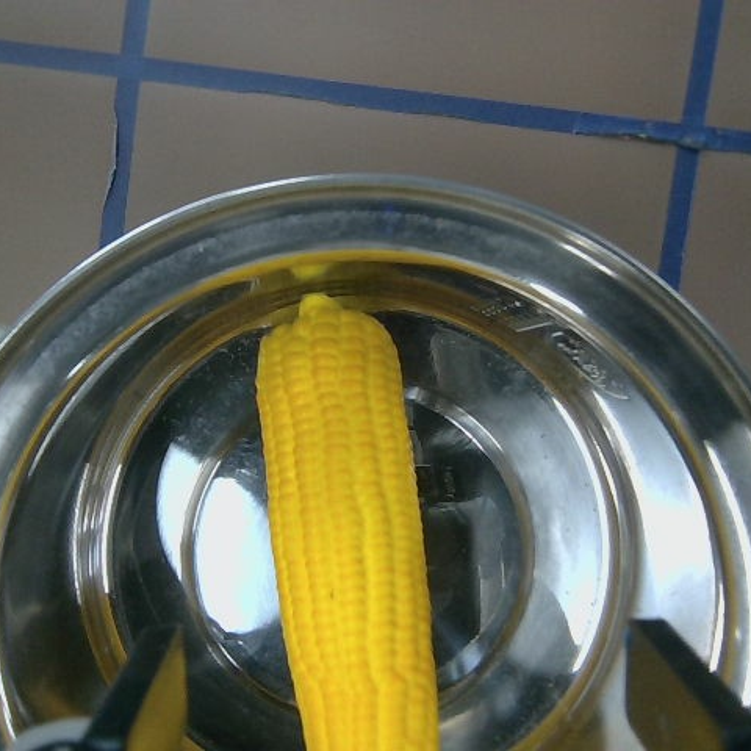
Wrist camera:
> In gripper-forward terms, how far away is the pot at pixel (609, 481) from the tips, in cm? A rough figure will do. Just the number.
9
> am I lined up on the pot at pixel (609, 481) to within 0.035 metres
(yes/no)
no
